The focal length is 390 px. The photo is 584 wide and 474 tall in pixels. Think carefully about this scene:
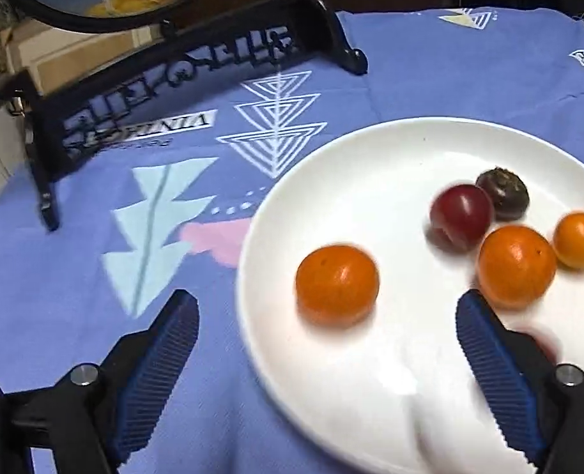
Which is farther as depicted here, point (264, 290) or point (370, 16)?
point (370, 16)

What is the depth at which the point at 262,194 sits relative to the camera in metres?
0.308

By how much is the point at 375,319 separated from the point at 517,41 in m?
0.452

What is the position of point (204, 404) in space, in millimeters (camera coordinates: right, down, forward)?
(-51, 95, 205)

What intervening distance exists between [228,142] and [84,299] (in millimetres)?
195

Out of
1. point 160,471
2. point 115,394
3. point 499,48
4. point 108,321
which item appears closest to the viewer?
point 115,394

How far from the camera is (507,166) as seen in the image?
26.2 cm

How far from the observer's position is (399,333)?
20.7cm

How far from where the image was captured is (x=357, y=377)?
7.67 inches

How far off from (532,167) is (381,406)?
0.204m

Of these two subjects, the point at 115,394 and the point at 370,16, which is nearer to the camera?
the point at 115,394

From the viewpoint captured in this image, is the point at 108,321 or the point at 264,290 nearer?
the point at 264,290

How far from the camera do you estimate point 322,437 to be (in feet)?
0.495

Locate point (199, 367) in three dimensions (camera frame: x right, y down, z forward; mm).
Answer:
(-56, 78, 221)

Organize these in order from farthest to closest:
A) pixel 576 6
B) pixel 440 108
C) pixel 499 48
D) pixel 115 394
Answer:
pixel 576 6, pixel 499 48, pixel 440 108, pixel 115 394

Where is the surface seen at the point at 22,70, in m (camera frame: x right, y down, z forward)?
(-0.273, -0.153, 0.296)

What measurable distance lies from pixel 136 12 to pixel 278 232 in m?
0.272

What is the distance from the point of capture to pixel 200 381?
215 millimetres

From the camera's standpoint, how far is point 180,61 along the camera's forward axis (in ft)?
1.251

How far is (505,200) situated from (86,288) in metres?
0.309

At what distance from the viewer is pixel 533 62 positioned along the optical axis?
37.9 cm

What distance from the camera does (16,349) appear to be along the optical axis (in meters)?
0.243

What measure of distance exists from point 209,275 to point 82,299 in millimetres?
107
